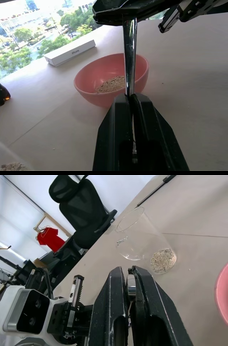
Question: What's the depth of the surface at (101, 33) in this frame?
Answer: About 661 mm.

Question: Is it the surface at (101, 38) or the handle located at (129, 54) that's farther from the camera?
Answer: The surface at (101, 38).

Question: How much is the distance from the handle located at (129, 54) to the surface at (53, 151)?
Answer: About 177 mm.

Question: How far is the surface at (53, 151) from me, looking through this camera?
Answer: About 195 mm.

